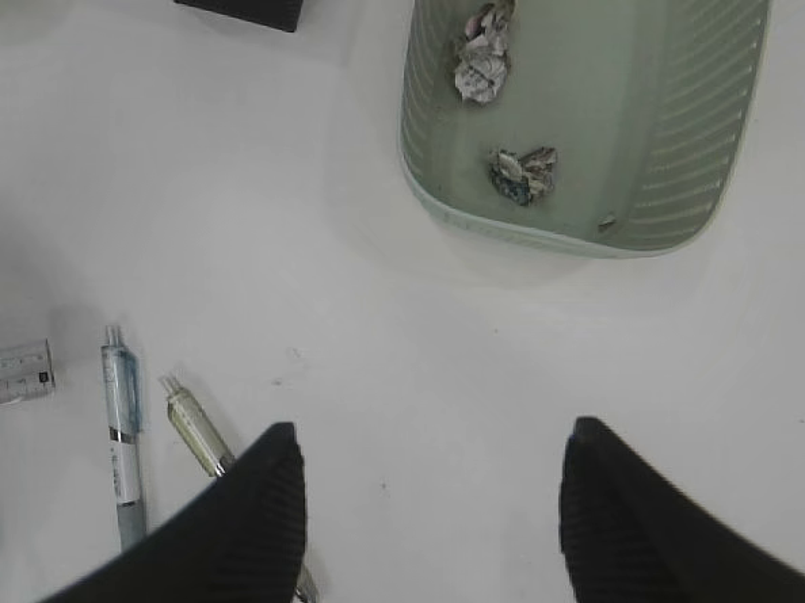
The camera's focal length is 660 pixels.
Which way to the basket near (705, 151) from the tool tip, left or right?
A: left
B: right
B
Tell me the sideways offset of the blue pen near (124, 434) relative to the end effector.
A: 15.9 cm left
B: 15.9 cm right
A
Estimate the distance between the camera and the olive pen near (205, 434).
A: 35.9 cm
B: 55.8 cm
A
What's the approach-axis offset to the ruler from the fingertips?
A: 22.0 cm
B: 36.5 cm
C: 13.2 cm
D: 8.0 cm
A
How far should the hand move laterally to line up with the olive pen near (205, 434)?
A: 11.7 cm left
B: 11.7 cm right
A
Does the end effector have to travel left to line up with the ruler?
A: No
B: Yes
B
Forward distance along the gripper's axis, fingertips to the basket?
A: 11.1 cm
B: 44.7 cm
C: 89.6 cm
D: 22.3 cm
D
